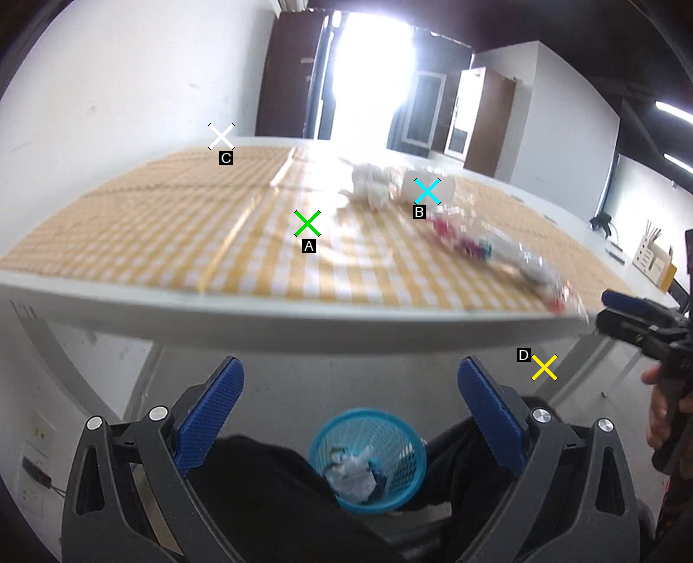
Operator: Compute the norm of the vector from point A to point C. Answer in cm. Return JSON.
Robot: {"result_cm": 154.1}
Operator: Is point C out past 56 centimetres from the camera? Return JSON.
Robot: {"result": true}
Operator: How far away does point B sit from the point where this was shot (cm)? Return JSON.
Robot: {"result_cm": 34.5}
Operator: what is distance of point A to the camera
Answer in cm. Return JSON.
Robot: {"result_cm": 27.2}
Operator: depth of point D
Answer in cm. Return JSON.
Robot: {"result_cm": 113.5}
